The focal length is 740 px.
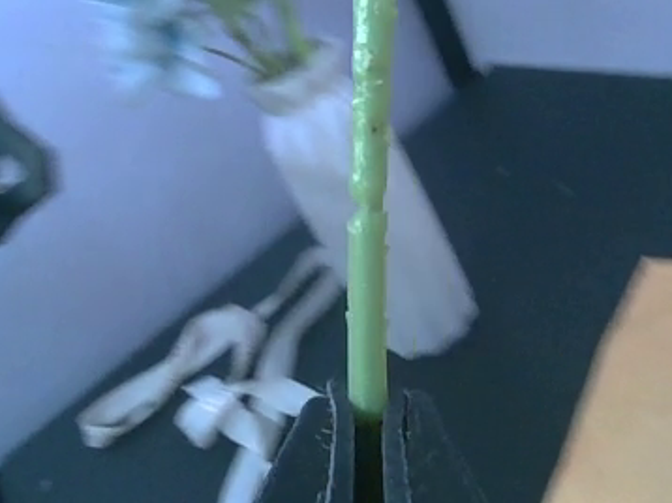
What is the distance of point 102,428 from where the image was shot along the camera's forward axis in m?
0.661

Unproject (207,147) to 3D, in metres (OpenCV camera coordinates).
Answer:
(-0.143, -0.117, 0.813)

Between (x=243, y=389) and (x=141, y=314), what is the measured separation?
0.877 feet

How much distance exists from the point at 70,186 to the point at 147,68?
1.229 feet

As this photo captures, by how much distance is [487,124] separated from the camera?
2.599 feet

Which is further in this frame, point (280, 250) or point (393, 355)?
point (280, 250)

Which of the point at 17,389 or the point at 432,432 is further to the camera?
the point at 17,389

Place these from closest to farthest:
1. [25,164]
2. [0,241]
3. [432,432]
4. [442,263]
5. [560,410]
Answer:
1. [432,432]
2. [25,164]
3. [0,241]
4. [560,410]
5. [442,263]

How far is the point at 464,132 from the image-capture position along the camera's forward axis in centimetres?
80.4

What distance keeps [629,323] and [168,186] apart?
507 millimetres

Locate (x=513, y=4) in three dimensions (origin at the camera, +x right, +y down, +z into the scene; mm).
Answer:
(202, -281, 810)

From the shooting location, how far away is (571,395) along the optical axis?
472 mm

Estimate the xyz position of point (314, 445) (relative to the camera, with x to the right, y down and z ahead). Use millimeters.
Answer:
(-2, 20, 78)

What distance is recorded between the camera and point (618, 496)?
404 millimetres

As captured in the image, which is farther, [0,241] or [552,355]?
[552,355]

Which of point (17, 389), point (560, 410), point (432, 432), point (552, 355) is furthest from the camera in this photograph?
point (17, 389)

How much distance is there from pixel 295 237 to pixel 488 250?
0.793 ft

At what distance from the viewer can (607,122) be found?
688 mm

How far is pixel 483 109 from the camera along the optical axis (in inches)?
32.48

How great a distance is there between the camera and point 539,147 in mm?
710

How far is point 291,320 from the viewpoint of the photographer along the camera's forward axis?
0.667 meters

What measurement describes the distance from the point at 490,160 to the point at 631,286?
251mm

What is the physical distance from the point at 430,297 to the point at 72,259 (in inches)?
16.33
